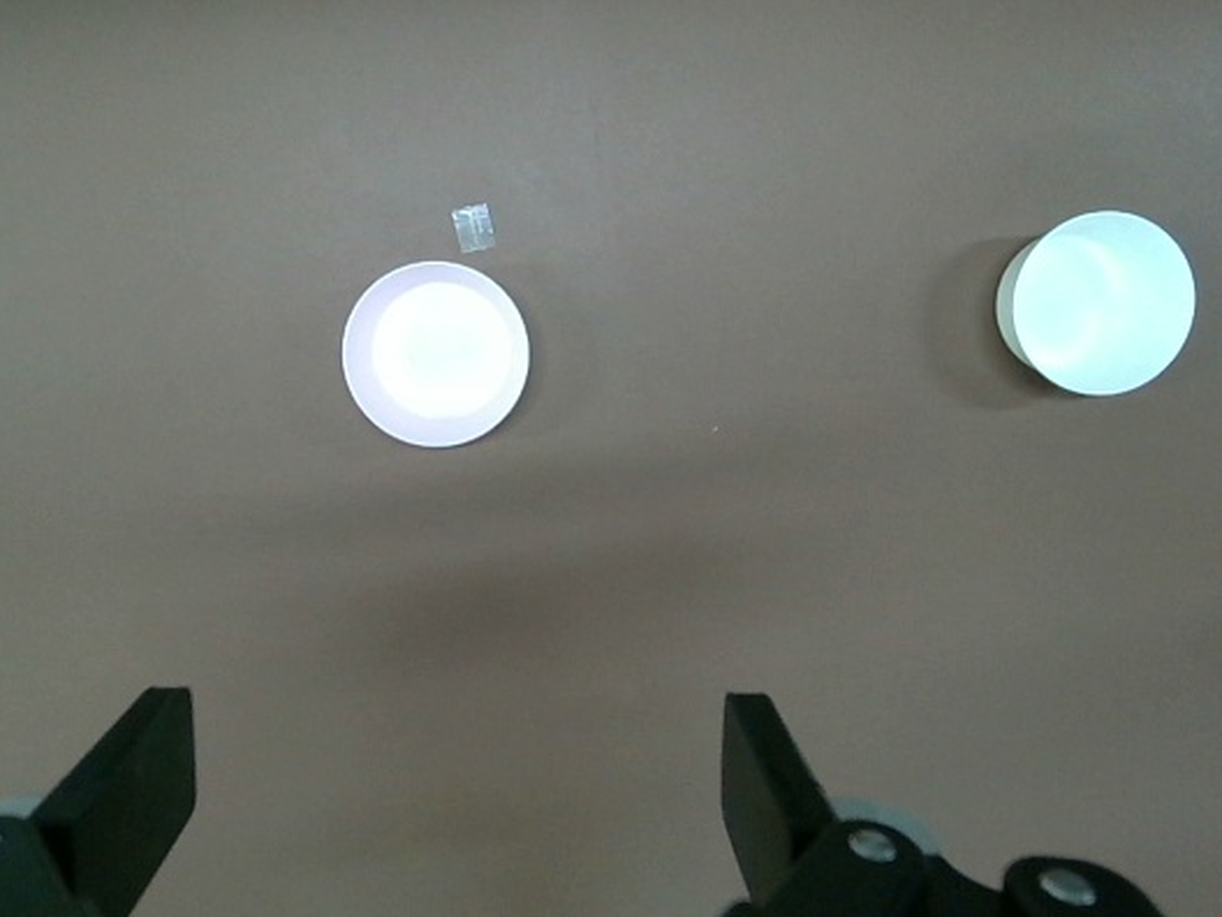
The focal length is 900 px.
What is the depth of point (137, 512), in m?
0.629
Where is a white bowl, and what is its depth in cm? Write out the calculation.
Position in the image: (1095, 302)
Opposite edges: (1032, 370), (1168, 234)
Apparent size = sqrt((1168 - 1032)^2 + (370 - 234)^2) = 192 px
Real size ≈ 12.5 cm
Distance = focal length * real size / apparent size = 900 * 12.5 / 192 = 58.6 cm
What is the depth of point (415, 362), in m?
0.619
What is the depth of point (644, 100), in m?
0.605
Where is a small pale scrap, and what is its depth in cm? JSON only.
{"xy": [470, 223], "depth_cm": 61.3}
